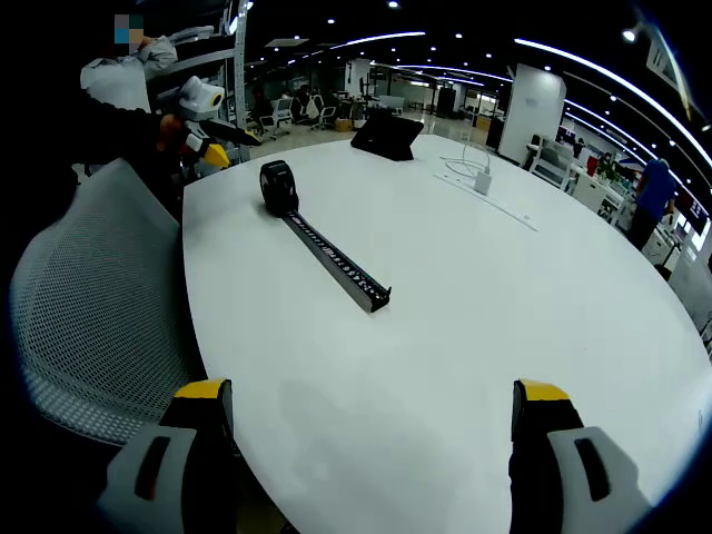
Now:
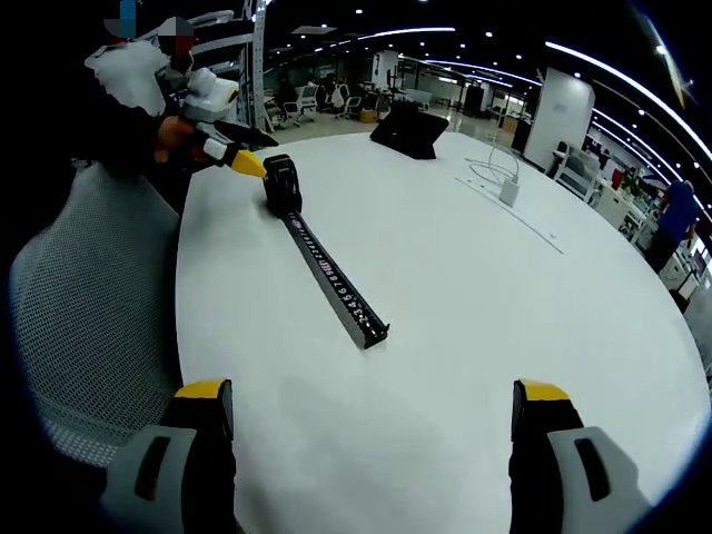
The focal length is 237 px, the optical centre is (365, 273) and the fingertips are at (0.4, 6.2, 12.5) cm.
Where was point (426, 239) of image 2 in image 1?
[413, 227]
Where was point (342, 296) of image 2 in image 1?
[352, 277]
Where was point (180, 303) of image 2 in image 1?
[193, 297]
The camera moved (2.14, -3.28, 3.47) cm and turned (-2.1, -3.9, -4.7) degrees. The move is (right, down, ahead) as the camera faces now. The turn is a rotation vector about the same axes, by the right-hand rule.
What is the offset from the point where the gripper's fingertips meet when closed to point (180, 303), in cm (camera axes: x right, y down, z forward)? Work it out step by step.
Match in image 1: (193, 297)
Lens distortion: too large to triangulate
Estimated depth ≈ 22.3 cm
Right of the camera ≈ -22.5 cm
Down from the camera ≈ 3.7 cm
Offset = (right, down, depth) − fingertips = (-22.5, 3.7, 22.3) − (0.4, 6.2, 12.5) = (-22.9, -2.5, 9.8) cm
Between the fingers? no
